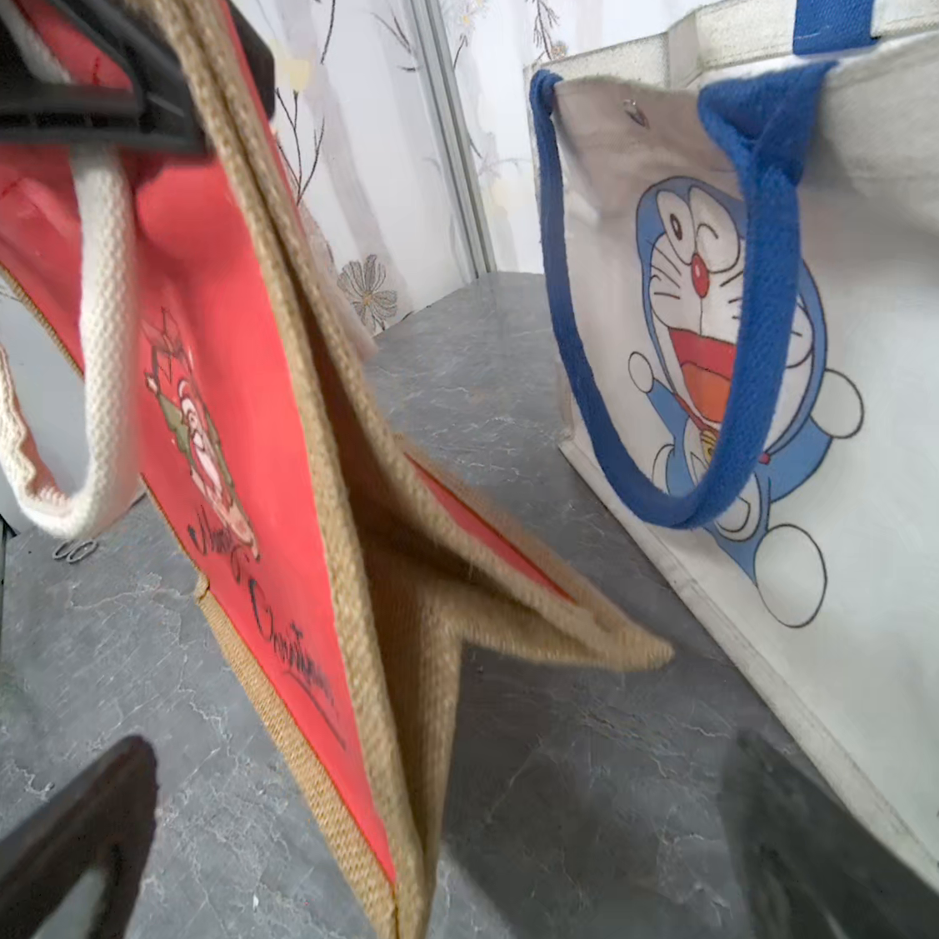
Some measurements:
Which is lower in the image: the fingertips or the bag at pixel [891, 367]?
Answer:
The fingertips.
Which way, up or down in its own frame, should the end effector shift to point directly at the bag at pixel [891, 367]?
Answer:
Up.
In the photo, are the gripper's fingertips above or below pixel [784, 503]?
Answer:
Below.
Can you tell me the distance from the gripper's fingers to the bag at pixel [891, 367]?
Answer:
16.4 cm.
